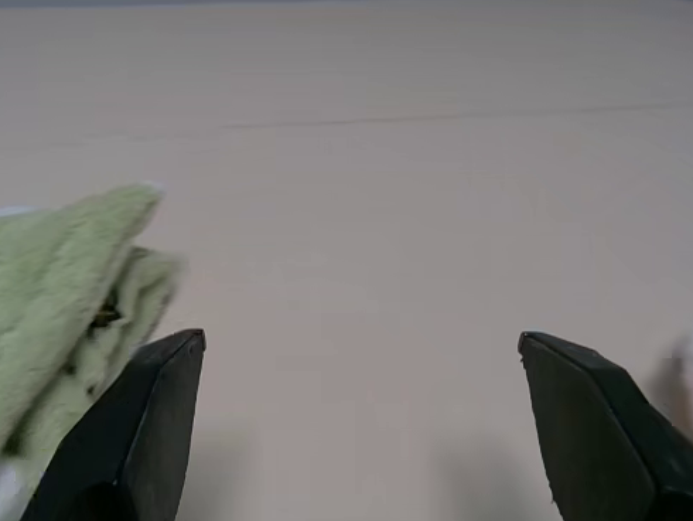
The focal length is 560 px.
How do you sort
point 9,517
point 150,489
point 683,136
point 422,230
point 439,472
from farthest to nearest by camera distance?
point 683,136
point 422,230
point 439,472
point 9,517
point 150,489

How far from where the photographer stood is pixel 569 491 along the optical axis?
0.098 metres

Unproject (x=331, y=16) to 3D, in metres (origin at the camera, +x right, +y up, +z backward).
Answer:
(-0.019, 0.305, -0.722)

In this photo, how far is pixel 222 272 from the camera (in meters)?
0.239

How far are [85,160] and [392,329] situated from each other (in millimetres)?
228

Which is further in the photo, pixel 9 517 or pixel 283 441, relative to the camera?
pixel 283 441

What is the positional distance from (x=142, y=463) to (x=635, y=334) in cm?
19.5

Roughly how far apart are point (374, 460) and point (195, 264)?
0.124 m

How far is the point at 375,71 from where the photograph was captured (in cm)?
51.9

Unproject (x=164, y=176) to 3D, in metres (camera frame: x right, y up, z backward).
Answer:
(-0.104, 0.048, -0.318)

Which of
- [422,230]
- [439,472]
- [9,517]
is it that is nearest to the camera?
[9,517]

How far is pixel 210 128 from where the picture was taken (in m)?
0.386

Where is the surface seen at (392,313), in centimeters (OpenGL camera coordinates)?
(1.8, -2.1, -22.1)

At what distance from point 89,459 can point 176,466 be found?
0.027 meters

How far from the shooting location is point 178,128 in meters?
0.384

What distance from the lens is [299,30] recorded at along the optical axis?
2.120 ft

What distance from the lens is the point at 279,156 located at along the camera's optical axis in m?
0.348

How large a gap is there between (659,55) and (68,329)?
63.4 cm

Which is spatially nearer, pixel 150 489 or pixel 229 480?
pixel 150 489

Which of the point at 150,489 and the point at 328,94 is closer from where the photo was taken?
the point at 150,489

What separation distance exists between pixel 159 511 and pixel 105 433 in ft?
0.056

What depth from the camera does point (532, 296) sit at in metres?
0.235

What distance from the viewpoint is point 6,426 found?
122 mm
